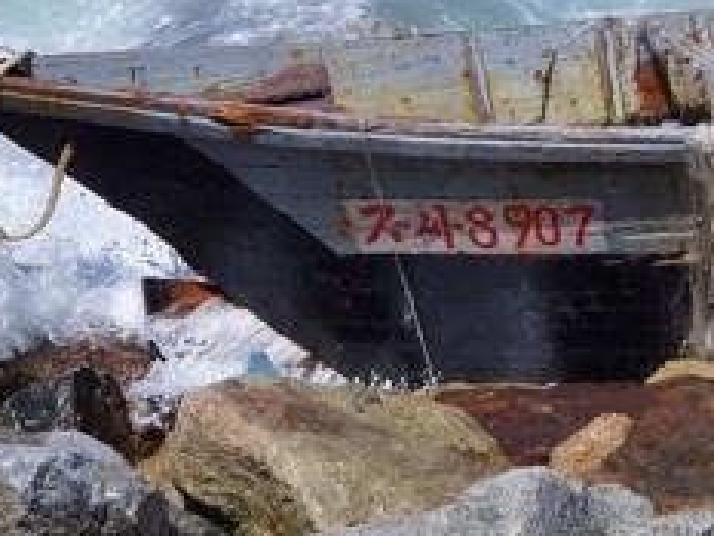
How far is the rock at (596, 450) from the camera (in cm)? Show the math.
Edges: (560, 473), (628, 414)
True span ≈ 31.1 cm
Span in pixels = √((628 − 560)² + (473 − 414)²) = 90 px
Focal length ≈ 2100 px
Depth = focal length × true span ÷ span in pixels = 2100 × 31.1 ÷ 90 = 725.7 cm
